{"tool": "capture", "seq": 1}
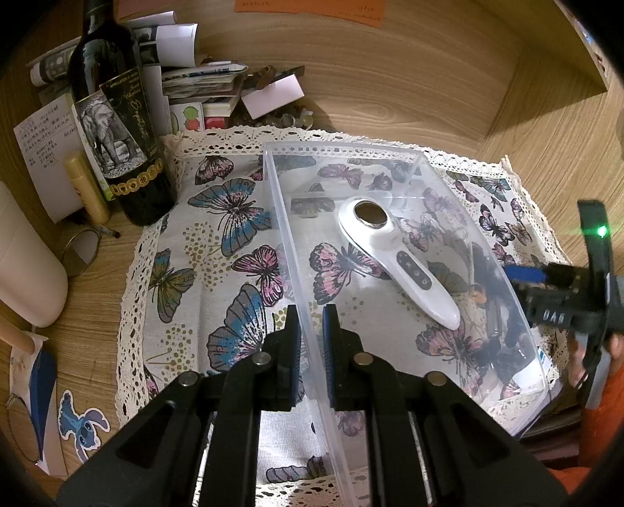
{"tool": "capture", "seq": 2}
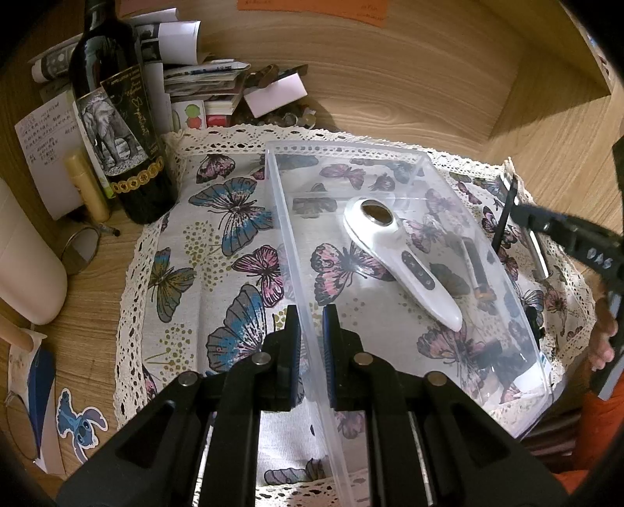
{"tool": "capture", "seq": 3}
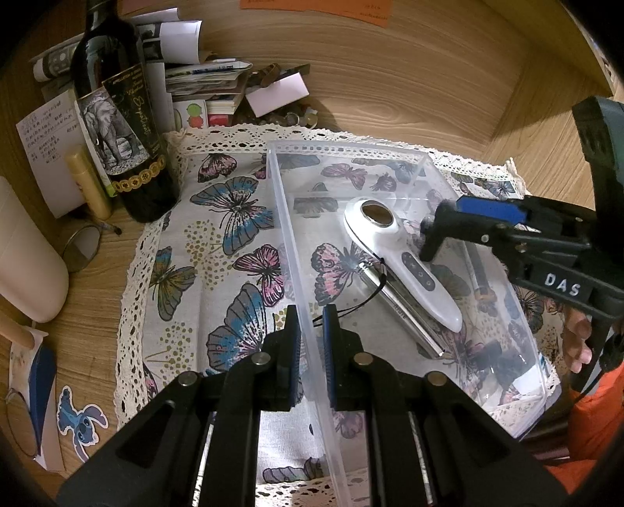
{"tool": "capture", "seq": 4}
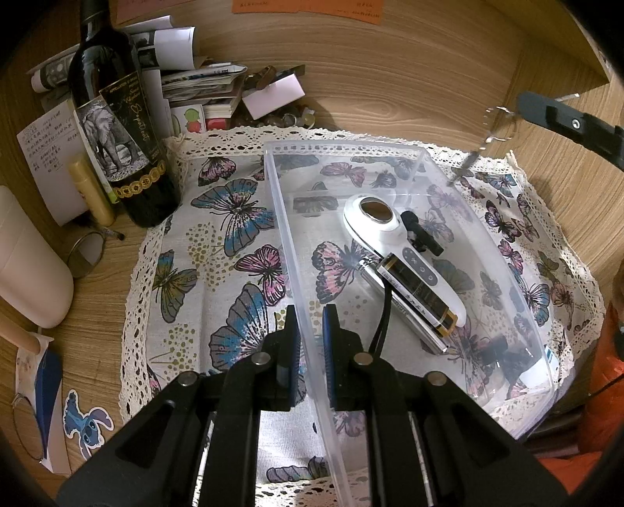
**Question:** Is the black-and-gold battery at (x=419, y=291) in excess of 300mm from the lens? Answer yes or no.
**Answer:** No

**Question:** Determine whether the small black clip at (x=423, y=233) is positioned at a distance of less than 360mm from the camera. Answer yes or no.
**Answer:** Yes

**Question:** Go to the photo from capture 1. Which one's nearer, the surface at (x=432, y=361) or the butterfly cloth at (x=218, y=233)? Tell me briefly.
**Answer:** The surface at (x=432, y=361) is closer.

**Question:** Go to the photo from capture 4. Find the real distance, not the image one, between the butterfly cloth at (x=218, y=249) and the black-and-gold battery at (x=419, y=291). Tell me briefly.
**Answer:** About 172mm, straight-line.

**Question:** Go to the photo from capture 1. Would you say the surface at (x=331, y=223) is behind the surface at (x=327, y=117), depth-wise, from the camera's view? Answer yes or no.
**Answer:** No

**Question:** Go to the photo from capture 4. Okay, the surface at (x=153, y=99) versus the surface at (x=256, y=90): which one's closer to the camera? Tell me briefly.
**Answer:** The surface at (x=153, y=99), it seems.

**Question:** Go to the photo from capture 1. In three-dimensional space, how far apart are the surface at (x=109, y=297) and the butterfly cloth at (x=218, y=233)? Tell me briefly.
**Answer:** They're about 132mm apart.

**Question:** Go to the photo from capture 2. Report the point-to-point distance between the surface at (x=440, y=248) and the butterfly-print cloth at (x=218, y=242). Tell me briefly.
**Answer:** approx 223mm

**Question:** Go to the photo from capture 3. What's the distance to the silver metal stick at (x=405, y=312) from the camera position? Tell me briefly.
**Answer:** It's 175mm away.

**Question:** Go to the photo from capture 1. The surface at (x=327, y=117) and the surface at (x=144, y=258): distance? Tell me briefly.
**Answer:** Somewhere around 331mm.

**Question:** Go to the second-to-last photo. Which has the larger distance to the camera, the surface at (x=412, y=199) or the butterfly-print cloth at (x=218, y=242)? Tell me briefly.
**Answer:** The surface at (x=412, y=199).

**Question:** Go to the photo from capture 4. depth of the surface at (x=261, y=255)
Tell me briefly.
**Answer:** Somewhere near 203mm.

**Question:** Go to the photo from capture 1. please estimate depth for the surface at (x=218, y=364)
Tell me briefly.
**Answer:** 147mm or so.

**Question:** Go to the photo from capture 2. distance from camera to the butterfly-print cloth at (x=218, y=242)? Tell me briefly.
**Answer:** That's 204mm.

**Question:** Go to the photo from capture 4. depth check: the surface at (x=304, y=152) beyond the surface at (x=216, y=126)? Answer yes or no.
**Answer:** No

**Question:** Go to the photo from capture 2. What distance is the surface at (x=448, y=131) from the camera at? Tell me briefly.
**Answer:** Somewhere near 379mm.

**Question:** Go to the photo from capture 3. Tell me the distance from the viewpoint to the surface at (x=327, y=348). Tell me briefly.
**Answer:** 89mm, roughly.

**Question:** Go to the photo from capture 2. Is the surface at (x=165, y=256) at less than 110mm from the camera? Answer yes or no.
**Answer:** No

